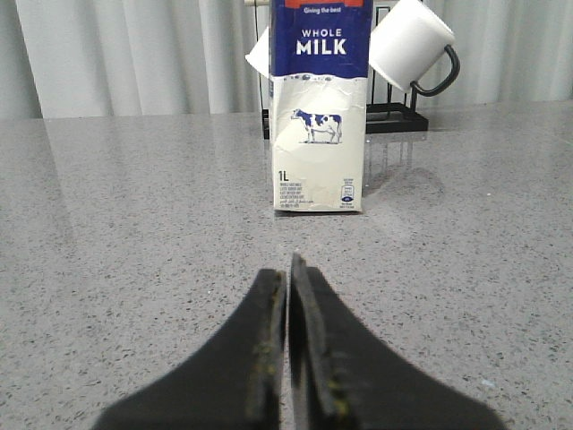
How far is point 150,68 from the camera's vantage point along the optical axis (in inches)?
28.74

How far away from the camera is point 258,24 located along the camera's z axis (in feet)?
2.147

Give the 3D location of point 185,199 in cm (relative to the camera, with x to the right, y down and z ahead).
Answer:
(-9.4, 0.4, 40.8)

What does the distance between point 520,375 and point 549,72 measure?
70.5cm

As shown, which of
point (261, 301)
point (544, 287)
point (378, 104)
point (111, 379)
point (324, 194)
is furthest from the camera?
point (378, 104)

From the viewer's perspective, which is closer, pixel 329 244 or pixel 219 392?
pixel 219 392

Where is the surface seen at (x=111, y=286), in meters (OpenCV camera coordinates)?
(-0.111, 0.058, 0.279)

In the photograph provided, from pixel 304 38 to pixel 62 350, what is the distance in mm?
246

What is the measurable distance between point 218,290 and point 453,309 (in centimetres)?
13.7

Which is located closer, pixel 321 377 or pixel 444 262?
pixel 321 377

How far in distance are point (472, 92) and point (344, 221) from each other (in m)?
0.527

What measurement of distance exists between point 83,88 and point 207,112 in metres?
0.207

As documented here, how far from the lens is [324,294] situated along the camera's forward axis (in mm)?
102

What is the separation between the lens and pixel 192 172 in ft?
1.572

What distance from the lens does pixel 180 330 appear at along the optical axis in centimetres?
23.8

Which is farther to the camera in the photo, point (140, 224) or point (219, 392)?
point (140, 224)

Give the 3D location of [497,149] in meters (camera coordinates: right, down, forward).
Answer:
(0.242, -0.053, 0.509)

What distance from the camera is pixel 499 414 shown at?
18.2 cm

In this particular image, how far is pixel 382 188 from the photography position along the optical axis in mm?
414

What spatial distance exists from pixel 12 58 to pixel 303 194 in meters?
0.637

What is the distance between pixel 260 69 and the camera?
531 mm

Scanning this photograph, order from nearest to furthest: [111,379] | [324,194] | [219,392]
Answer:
1. [219,392]
2. [111,379]
3. [324,194]

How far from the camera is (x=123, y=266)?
11.89 inches
